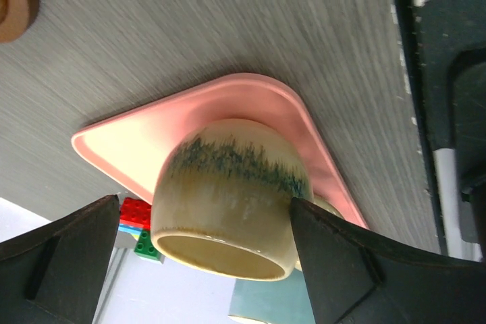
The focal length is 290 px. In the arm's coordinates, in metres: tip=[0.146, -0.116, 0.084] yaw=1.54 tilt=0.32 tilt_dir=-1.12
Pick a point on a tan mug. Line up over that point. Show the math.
Tan mug: pixel (233, 175)
Going straight down, the gripper lands at: (204, 198)
Offset right in the picture ≈ 0.013 m
Offset up in the picture ≈ 0.010 m
Picture right, in the arm's axes = (cos(yaw), sin(yaw)) = (cos(1.54), sin(1.54)) = (0.031, 1.000)
Picture up, in the arm's axes = (-sin(yaw), cos(yaw)) = (-1.000, 0.031)
Move = offset right * picture right + offset up * picture up = 0.013 * (0.031, 1.000) + 0.010 * (-1.000, 0.031) = (-0.010, 0.013) m
Goal = tip + move = (0.146, -0.116) + (-0.010, 0.013) = (0.136, -0.103) m
Length of the move = sqrt((-0.010)^2 + 0.013^2) = 0.016 m
Lined up already (within 0.02 m)? 0.016 < 0.02, so yes
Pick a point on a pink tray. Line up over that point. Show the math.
Pink tray: pixel (126, 144)
Going straight down, the gripper lands at: (204, 198)
Offset right in the picture ≈ -0.096 m
Offset up in the picture ≈ -0.085 m, after correcting for the viewing angle (in raw pixels, the point is above the landing spot)
Picture right, in the arm's axes = (cos(yaw), sin(yaw)) = (cos(1.54), sin(1.54)) = (0.031, 1.000)
Picture up, in the arm's axes = (-sin(yaw), cos(yaw)) = (-1.000, 0.031)
Move = offset right * picture right + offset up * picture up = -0.096 * (0.031, 1.000) + (-0.085) * (-1.000, 0.031) = (0.082, -0.099) m
Goal = tip + move = (0.146, -0.116) + (0.082, -0.099) = (0.228, -0.215) m
Length of the move = sqrt(0.082^2 + (-0.099)^2) = 0.129 m
Lined up already (within 0.02 m)? 0.129 >= 0.02, so no
